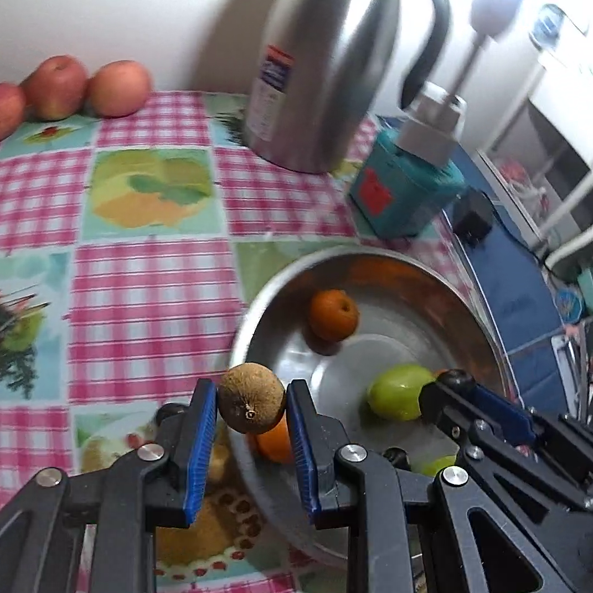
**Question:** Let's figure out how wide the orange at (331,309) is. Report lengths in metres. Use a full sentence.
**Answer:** The physical width of the orange at (331,309) comes out to 0.036 metres.

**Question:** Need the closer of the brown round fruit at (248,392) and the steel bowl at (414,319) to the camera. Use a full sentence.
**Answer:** Weighing the brown round fruit at (248,392) against the steel bowl at (414,319) for camera distance, the nearer is the brown round fruit.

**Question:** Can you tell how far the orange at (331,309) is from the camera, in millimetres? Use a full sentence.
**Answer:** From the lens, the orange at (331,309) is about 229 millimetres away.

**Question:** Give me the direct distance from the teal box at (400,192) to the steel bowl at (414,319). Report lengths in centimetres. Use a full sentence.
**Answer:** distance from the teal box at (400,192) to the steel bowl at (414,319) is roughly 11.2 centimetres

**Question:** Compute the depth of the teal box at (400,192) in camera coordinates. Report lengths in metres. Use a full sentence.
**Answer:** Relative to the camera, the teal box at (400,192) sits at a depth of 0.265 metres.

